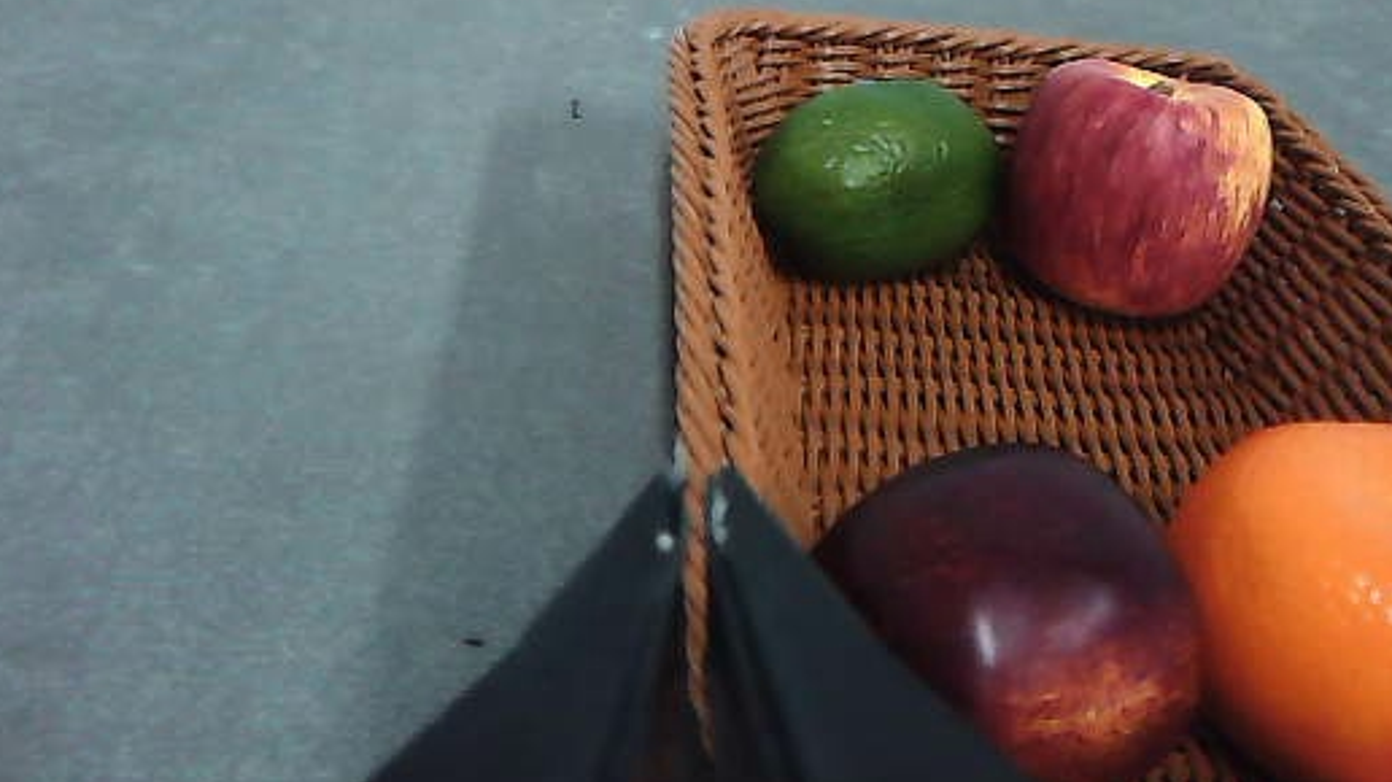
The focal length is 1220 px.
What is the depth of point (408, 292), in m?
0.36
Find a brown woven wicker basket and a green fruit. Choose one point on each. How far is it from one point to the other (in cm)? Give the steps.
Brown woven wicker basket: at (818, 389), depth ~ 32.3 cm
Green fruit: at (878, 173), depth ~ 33.9 cm
Offset across the image ~ 6.0 cm
Depth offset = 33.9 - 32.3 = 1.6 cm
Straight-line distance = sqrt(offset across the image**2 + depth offset**2) = sqrt(6.0**2 + 1.6**2) = 6.2 cm
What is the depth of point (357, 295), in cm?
35.5
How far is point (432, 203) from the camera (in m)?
0.40
